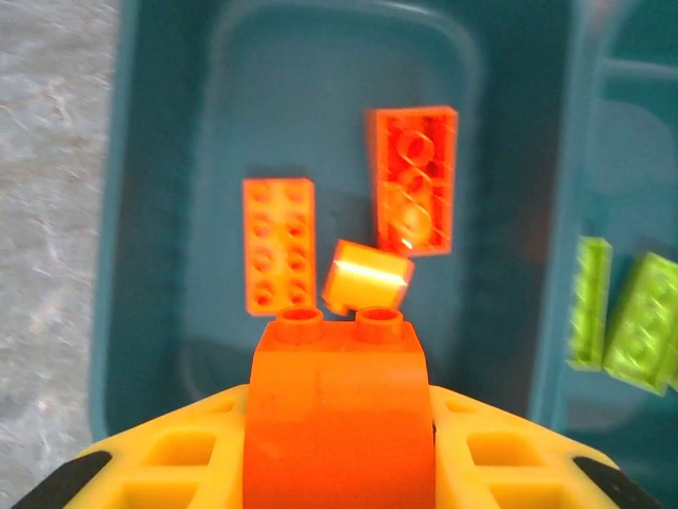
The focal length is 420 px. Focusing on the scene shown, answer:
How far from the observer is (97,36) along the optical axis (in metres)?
0.20

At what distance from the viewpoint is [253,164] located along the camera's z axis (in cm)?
20.5

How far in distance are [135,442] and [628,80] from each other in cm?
26.7

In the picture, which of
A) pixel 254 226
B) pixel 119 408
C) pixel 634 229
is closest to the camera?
pixel 119 408

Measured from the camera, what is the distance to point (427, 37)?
0.21m

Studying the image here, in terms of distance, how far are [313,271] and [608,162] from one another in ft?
0.55

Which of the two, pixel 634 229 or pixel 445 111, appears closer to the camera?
pixel 445 111

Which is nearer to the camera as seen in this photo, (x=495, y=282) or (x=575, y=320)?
(x=495, y=282)

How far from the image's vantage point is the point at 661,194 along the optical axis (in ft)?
0.73

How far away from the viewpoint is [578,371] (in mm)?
221

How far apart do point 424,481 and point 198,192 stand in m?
0.17

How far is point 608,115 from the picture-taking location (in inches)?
8.53

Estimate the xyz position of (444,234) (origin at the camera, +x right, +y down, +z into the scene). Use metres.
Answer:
(0.051, -0.010, 0.194)

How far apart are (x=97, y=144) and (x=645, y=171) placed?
0.927 feet

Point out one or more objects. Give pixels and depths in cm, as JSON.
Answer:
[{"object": "orange brick", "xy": [339, 371], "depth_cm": 7.2}]

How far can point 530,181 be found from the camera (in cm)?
16.7

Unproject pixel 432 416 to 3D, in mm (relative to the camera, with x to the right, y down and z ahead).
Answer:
(18, 29, 75)

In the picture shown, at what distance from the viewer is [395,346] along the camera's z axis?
0.253ft
